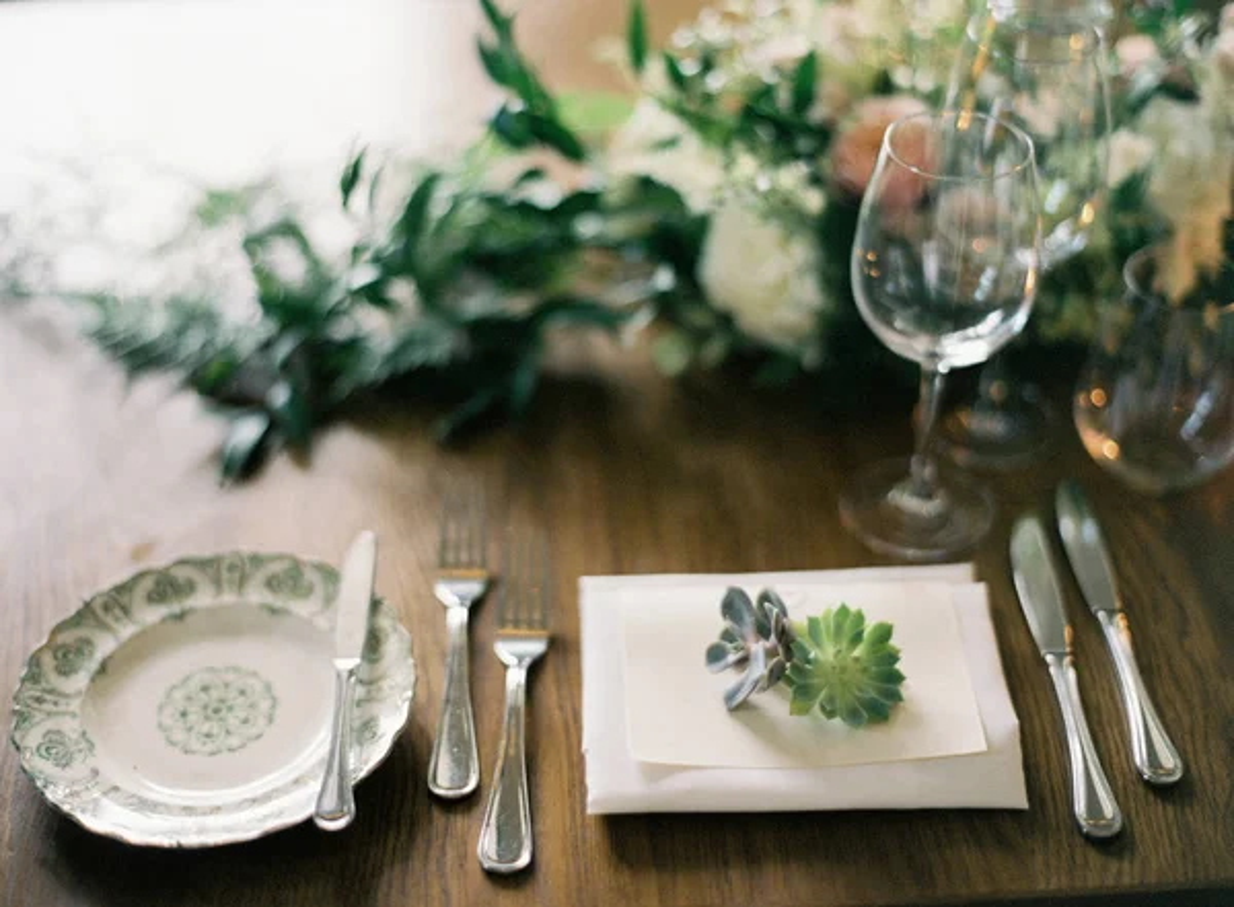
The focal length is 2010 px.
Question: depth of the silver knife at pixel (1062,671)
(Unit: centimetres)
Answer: 87.2 centimetres

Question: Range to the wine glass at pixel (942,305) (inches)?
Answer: 35.7 inches

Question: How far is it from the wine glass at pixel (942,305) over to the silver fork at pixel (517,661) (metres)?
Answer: 0.249 metres

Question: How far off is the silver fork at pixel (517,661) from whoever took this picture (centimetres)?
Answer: 87.3 centimetres

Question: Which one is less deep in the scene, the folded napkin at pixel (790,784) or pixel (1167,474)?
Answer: the folded napkin at pixel (790,784)

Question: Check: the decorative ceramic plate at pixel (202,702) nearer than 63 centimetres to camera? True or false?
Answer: false

